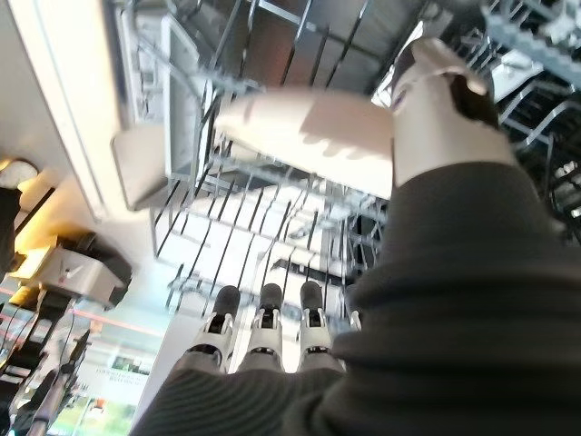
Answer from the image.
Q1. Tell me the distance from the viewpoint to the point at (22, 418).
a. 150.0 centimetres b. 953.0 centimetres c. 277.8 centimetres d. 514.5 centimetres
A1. a.

